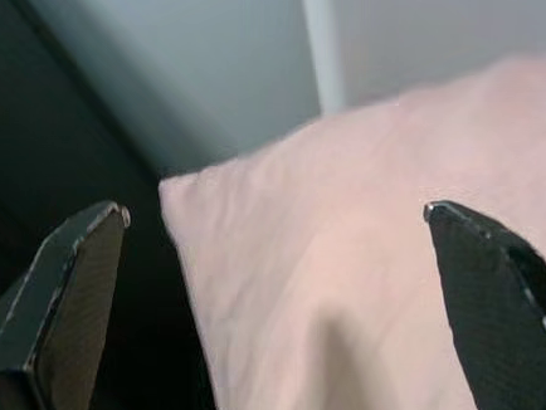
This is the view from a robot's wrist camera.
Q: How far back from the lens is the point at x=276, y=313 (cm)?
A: 20.6 centimetres
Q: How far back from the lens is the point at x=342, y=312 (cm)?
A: 18.8 centimetres
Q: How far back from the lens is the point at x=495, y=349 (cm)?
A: 8.6 centimetres
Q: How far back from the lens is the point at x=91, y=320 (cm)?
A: 8.7 centimetres
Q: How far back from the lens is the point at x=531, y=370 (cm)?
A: 7.6 centimetres
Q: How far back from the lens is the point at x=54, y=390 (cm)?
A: 7.2 centimetres
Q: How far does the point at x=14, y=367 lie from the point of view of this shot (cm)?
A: 6.4 centimetres
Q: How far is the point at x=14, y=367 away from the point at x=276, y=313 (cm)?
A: 14.7 centimetres
